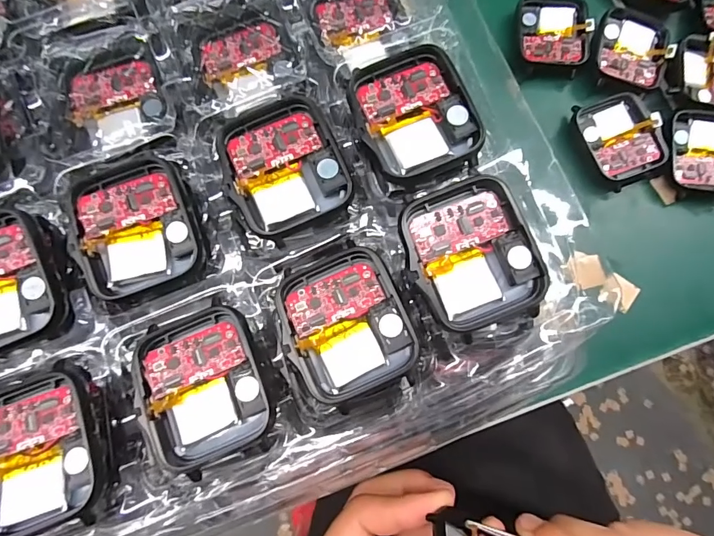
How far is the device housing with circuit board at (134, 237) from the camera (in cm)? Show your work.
Edge pixels: (106, 164), (155, 288)
Physical size ~ 4.4 cm
Size in the image = sqrt((155 - 106)**2 + (288 - 164)**2) = 133 px
Focal length ~ 430 px
Depth = focal length * physical size / size in the image = 430 * 4.4 / 133 = 14.2 cm
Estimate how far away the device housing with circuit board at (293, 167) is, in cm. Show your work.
Edge pixels: (255, 110), (308, 224)
Physical size ~ 4.3 cm
Size in the image = sqrt((308 - 255)**2 + (224 - 110)**2) = 126 px
Depth = focal length * physical size / size in the image = 430 * 4.3 / 126 = 14.7 cm
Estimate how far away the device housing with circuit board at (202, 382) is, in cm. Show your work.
Edge pixels: (176, 322), (230, 456)
Physical size ~ 4.5 cm
Size in the image = sqrt((230 - 176)**2 + (456 - 322)**2) = 144 px
Depth = focal length * physical size / size in the image = 430 * 4.5 / 144 = 13.4 cm
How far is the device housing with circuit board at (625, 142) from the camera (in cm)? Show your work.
Edge pixels: (606, 99), (642, 179)
Physical size ~ 4.4 cm
Size in the image = sqrt((642 - 606)**2 + (179 - 99)**2) = 88 px
Depth = focal length * physical size / size in the image = 430 * 4.4 / 88 = 21.5 cm
